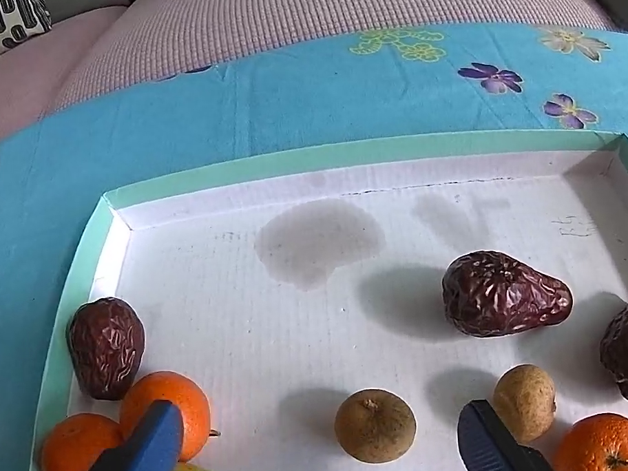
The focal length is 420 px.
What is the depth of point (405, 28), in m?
0.323
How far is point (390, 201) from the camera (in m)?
0.210
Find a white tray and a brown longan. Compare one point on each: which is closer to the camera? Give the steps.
White tray: pixel (99, 233), depth ~ 20.2 cm
Brown longan: pixel (374, 426), depth ~ 12.9 cm
Depths: 12.9 < 20.2
Answer: brown longan
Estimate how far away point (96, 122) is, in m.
0.311
